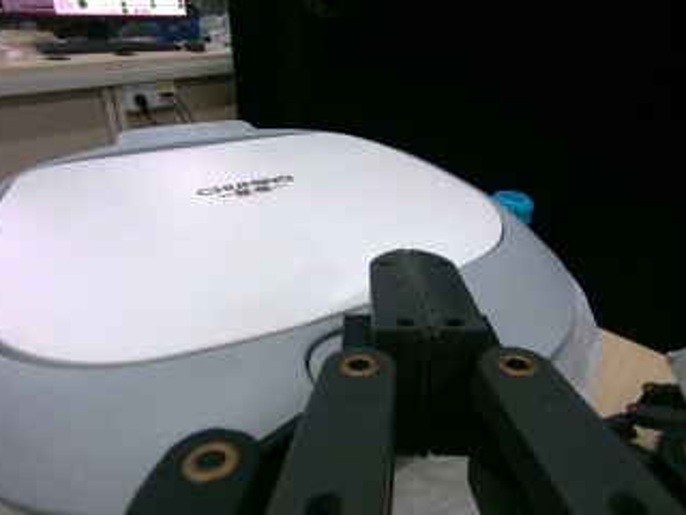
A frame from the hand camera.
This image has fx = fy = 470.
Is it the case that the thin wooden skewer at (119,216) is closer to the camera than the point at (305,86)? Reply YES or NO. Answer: No thin wooden skewer in this image
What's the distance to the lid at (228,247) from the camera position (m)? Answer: 0.14
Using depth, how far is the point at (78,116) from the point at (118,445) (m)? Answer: 1.63
